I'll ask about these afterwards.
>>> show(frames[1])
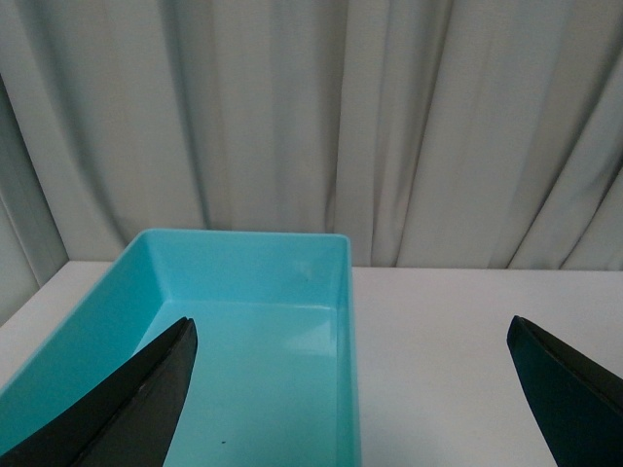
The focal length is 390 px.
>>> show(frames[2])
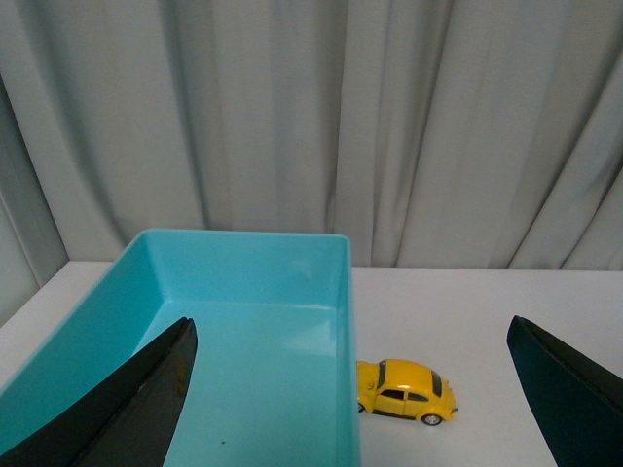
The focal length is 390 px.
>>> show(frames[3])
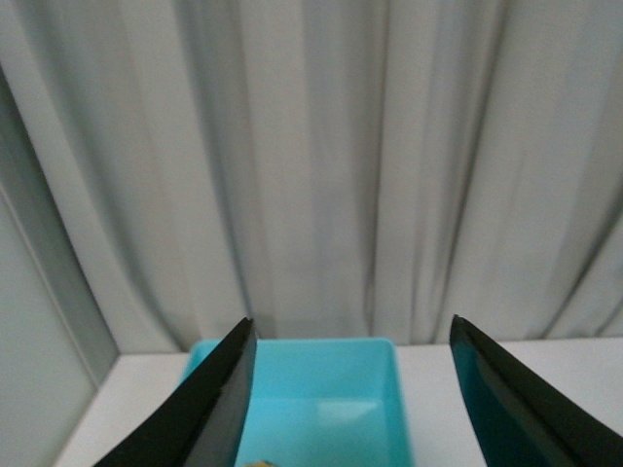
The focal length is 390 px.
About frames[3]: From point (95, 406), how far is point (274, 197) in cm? 37.6 cm
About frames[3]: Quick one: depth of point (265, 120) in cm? 38.7 cm
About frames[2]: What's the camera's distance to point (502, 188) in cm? 47.5 cm
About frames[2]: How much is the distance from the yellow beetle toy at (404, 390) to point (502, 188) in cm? 28.3 cm
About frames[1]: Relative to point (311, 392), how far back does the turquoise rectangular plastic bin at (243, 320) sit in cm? 8.6 cm
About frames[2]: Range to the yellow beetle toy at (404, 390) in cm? 33.9 cm
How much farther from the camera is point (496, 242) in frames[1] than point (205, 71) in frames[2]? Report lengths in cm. 10.7 cm
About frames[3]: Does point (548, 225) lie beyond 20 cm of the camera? yes
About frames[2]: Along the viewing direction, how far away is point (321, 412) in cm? 35.1 cm
